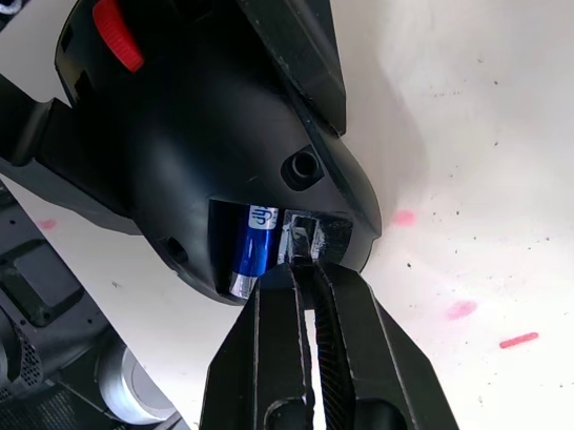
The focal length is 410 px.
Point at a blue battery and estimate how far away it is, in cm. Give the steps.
Pixel: (255, 241)
Edge pixels: (236, 248), (271, 255)
Span in pixels = √((271 - 236)² + (255 - 248)²) = 36 px
Physical span ≈ 1.0 cm
Depth = focal length × physical span / span in pixels = 410 × 1.0 / 36 = 11.4 cm
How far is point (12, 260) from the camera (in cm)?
32.5
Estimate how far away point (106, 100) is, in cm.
10.3
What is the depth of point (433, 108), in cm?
11.1
